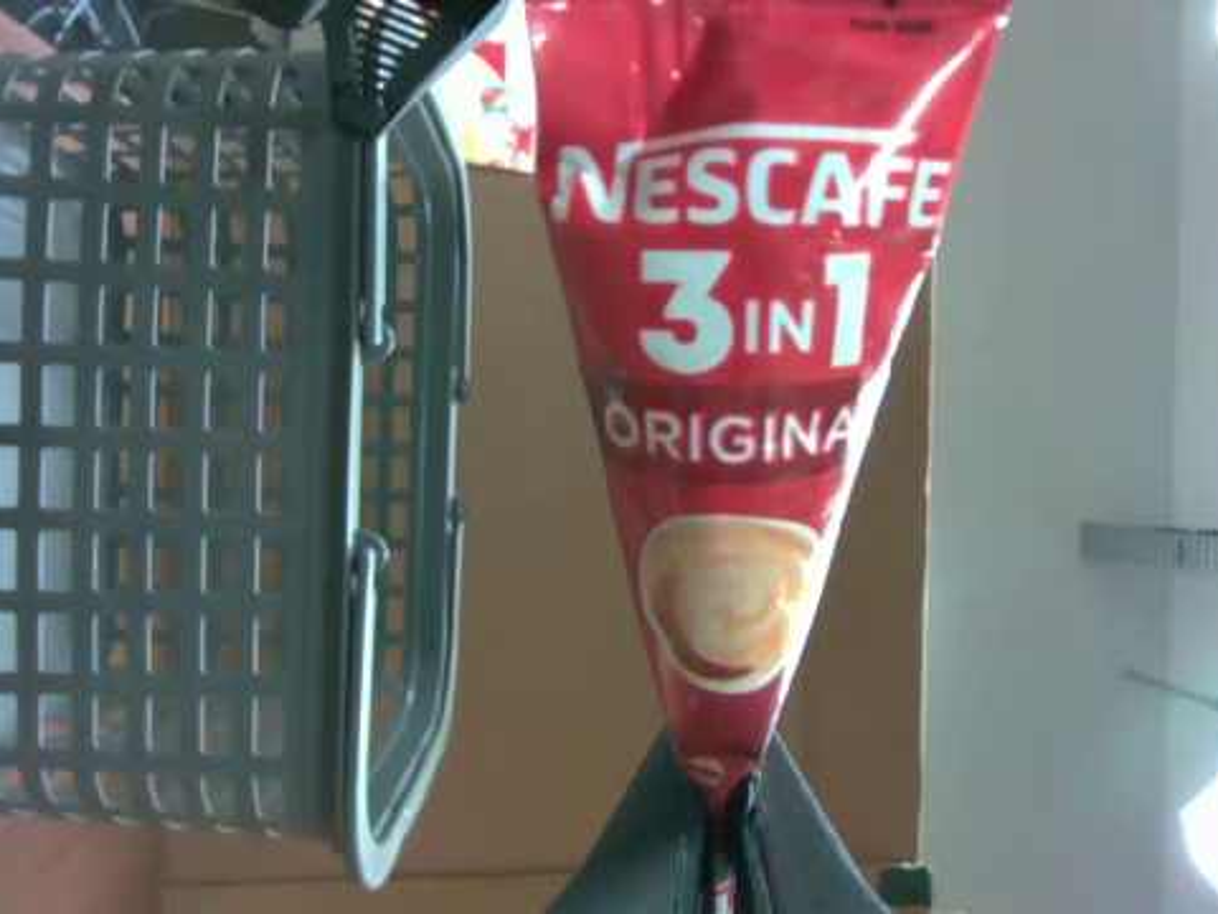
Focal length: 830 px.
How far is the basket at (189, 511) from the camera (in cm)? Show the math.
Real span ≈ 33.6 cm
Edge pixels: (191, 54), (191, 826)
Apparent span = 826 - 54 = 772 px
Distance from the camera = focal length × real span / apparent span = 830 × 33.6 / 772 = 36.1 cm
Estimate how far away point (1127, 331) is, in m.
3.163
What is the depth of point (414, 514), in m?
0.523
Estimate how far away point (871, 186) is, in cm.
6.2
